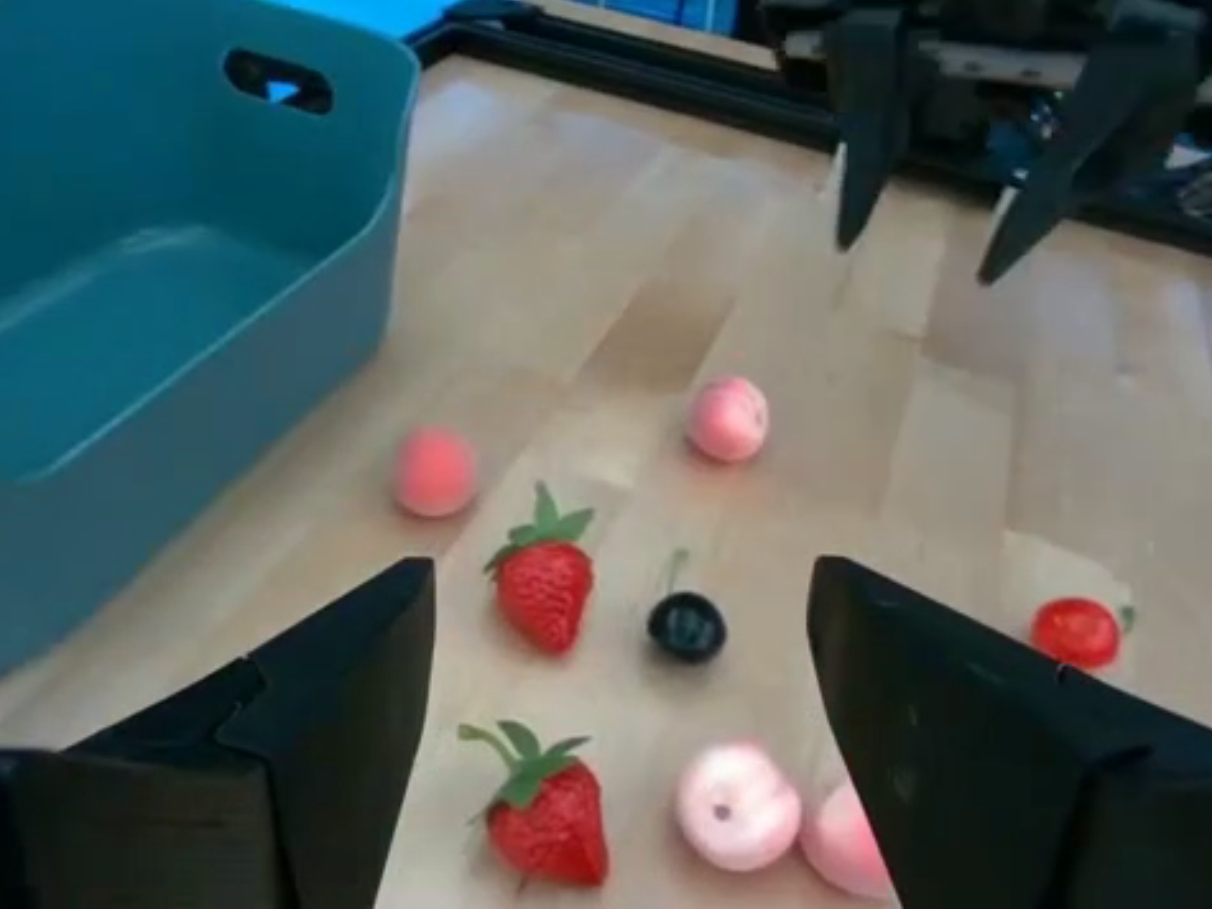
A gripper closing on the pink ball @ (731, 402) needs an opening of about 3.1 cm.
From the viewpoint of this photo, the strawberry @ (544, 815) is 20.9 cm away.
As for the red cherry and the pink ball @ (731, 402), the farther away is the pink ball.
